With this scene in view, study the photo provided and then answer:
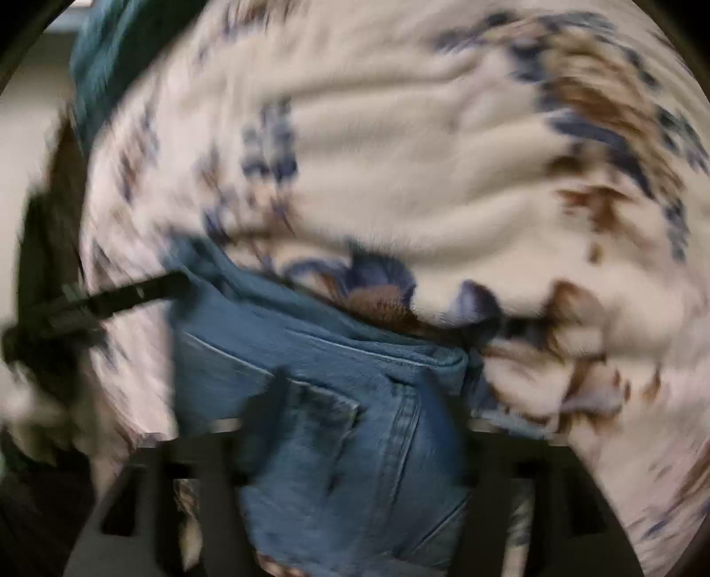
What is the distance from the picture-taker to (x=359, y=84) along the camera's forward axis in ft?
0.454

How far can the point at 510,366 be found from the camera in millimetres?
131

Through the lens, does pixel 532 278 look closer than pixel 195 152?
Yes

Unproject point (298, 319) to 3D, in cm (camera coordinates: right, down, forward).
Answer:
(-3.5, 1.2, 17.0)

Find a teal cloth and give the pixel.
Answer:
[102, 58]

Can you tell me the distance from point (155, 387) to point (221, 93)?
38.8 cm

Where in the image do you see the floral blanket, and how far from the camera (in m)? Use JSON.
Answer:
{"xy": [443, 155], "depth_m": 0.127}

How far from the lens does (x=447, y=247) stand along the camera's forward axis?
13.4 cm

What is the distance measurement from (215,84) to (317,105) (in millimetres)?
162

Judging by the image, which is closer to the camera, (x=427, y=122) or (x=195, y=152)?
(x=427, y=122)

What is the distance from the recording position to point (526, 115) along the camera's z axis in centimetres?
10.2

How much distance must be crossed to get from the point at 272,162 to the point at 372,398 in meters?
0.171

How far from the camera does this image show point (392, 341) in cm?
15.1

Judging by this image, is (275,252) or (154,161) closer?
(275,252)

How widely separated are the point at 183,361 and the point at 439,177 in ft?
0.836

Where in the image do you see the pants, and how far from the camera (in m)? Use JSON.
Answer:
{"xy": [320, 399], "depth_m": 0.160}

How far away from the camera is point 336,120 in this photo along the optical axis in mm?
148

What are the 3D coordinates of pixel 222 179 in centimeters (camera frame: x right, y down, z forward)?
(-11.0, -10.2, 19.5)

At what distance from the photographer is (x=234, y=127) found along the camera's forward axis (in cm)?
18.5

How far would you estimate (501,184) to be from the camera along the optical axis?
0.386ft
